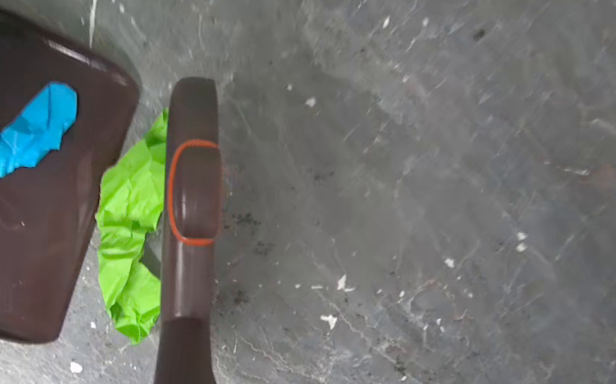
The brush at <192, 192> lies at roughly 14.4 cm from the camera.
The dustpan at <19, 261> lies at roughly 26.2 cm from the camera.
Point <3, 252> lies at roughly 25.9 cm from the camera.
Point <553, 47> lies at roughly 39.9 cm from the camera.
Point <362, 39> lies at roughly 35.2 cm from the camera.
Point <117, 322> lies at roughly 26.4 cm from the camera.
